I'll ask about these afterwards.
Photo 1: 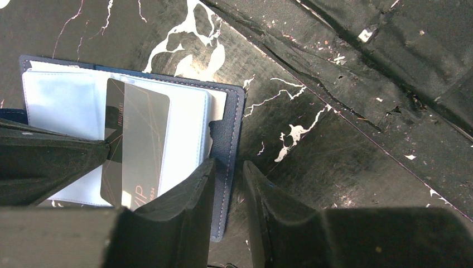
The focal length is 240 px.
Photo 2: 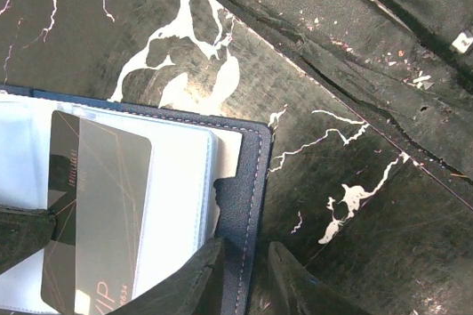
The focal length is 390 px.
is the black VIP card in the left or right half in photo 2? left
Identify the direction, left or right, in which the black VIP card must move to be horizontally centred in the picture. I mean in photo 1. right
